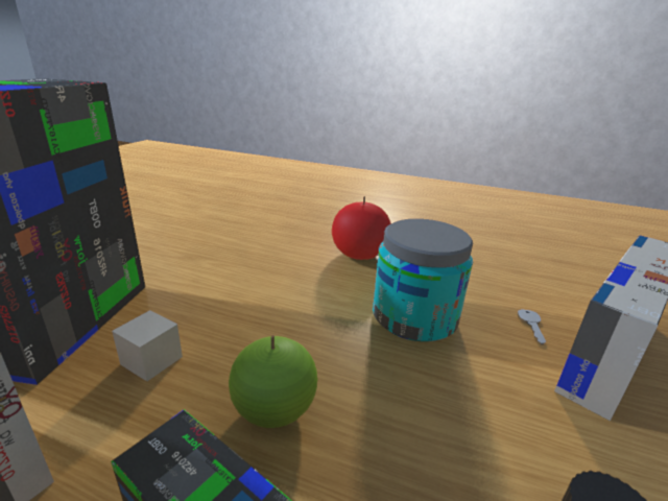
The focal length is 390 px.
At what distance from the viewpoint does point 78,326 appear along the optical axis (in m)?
0.338

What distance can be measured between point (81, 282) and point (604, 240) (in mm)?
696

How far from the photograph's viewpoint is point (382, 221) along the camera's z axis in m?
0.482

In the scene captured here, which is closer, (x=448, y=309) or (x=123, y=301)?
(x=448, y=309)

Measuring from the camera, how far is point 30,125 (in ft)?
0.896

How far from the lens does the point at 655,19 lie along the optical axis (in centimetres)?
199.3

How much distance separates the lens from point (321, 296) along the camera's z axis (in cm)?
43.2

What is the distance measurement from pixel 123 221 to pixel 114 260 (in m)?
0.038

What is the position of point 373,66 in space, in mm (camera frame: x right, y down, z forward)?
(263, -1236, 2642)

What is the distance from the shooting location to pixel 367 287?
1.491 ft

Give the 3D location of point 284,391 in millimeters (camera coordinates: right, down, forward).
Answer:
(-32, 90, 251)

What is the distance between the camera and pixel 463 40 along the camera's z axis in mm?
2369

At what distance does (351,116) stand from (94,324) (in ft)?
8.881

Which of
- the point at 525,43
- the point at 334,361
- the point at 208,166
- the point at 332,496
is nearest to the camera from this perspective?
the point at 332,496

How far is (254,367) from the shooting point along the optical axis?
25.6cm

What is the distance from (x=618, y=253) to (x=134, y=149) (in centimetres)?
105.7

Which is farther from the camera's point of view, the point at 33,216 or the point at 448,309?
the point at 448,309
